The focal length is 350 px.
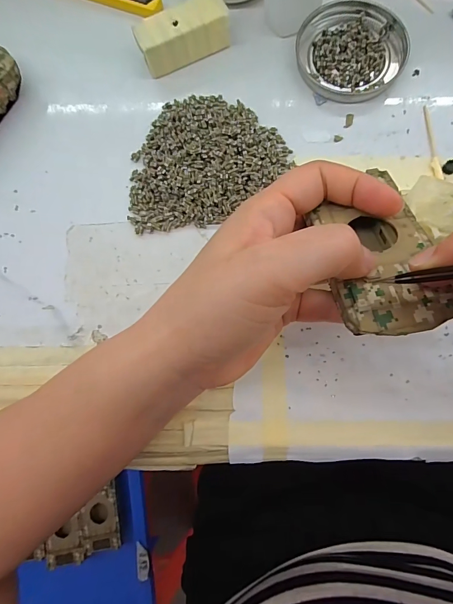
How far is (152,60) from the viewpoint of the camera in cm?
24.9

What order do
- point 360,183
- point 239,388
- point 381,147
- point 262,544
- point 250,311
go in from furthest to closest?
point 262,544 > point 381,147 > point 239,388 > point 360,183 > point 250,311

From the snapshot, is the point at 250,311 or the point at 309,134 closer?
the point at 250,311

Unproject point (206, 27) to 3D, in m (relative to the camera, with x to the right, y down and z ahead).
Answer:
(-0.013, -0.191, 0.245)

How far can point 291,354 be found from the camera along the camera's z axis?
0.222m

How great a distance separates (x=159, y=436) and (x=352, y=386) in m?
0.124

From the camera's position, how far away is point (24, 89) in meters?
0.276

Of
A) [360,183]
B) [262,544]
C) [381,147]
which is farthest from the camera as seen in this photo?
[262,544]

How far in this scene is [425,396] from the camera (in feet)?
0.690

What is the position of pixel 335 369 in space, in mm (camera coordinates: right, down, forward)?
(70, 44, 218)

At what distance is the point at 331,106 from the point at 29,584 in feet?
2.089

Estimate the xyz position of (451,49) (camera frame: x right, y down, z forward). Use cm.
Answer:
(16.8, -18.7, 24.9)

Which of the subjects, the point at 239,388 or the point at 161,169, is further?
the point at 161,169

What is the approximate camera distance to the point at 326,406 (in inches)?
8.44

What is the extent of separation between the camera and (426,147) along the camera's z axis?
9.38 inches

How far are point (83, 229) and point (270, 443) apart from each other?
0.631ft

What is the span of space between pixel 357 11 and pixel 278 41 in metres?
0.063

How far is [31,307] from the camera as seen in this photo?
245 mm

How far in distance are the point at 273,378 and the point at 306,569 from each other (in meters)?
0.176

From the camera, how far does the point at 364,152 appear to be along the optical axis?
0.798 ft

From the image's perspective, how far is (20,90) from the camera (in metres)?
0.274

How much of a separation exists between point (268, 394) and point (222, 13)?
10.27 inches
